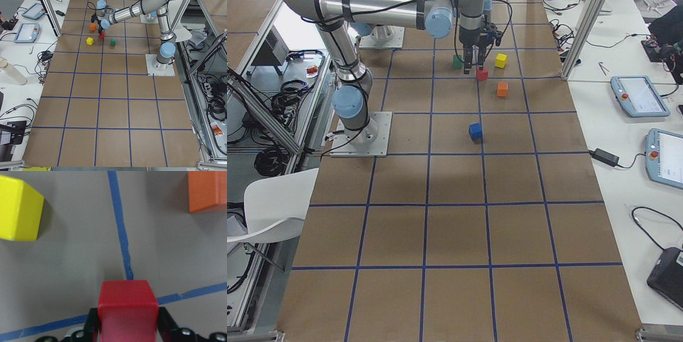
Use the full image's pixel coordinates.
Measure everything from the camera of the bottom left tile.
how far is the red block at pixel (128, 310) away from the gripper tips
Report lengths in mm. 31 mm
